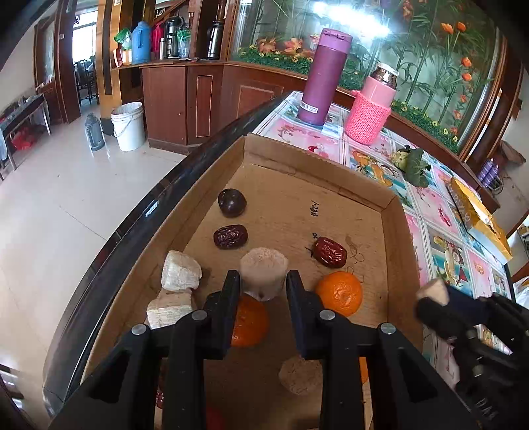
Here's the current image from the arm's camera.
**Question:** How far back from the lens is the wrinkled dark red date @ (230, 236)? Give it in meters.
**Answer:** 0.16 meters

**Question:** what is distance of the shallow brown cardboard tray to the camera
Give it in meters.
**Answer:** 0.24 meters

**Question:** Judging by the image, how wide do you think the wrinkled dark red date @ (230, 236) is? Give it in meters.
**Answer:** 0.02 meters

